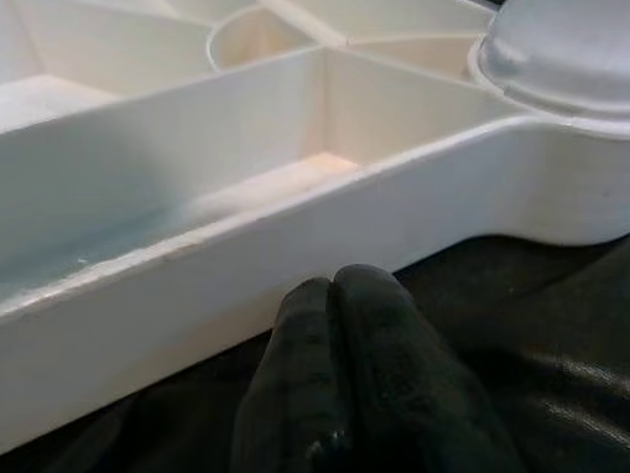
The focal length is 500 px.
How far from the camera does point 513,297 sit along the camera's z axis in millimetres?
112

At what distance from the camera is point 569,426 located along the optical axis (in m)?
0.09

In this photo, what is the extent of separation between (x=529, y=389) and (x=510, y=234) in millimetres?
44

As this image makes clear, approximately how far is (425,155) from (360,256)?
24 millimetres

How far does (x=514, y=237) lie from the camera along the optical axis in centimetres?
12.7

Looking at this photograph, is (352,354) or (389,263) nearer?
(352,354)

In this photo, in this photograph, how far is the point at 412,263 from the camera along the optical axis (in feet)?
0.39

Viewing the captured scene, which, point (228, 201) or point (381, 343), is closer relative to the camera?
point (381, 343)

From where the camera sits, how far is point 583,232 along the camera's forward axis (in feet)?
0.40

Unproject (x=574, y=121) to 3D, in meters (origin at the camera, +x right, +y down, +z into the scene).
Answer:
(0.052, -0.023, 0.103)

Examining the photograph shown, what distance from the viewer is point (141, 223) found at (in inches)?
5.01

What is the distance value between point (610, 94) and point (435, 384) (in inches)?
2.94

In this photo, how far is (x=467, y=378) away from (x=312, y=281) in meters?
0.03

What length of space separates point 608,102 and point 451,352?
2.64 inches

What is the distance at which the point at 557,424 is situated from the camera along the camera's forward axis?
90 millimetres

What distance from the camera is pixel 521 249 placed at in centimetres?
12.5

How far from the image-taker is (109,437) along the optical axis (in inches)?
3.24

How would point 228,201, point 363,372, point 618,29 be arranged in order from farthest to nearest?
point 228,201 > point 618,29 > point 363,372

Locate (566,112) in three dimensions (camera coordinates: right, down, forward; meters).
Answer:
(0.052, -0.026, 0.105)

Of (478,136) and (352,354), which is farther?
(478,136)

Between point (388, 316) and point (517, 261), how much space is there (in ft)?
0.21

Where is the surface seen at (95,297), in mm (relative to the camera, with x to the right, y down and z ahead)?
(-32, 9, 72)

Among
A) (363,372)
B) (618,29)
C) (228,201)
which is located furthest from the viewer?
(228,201)
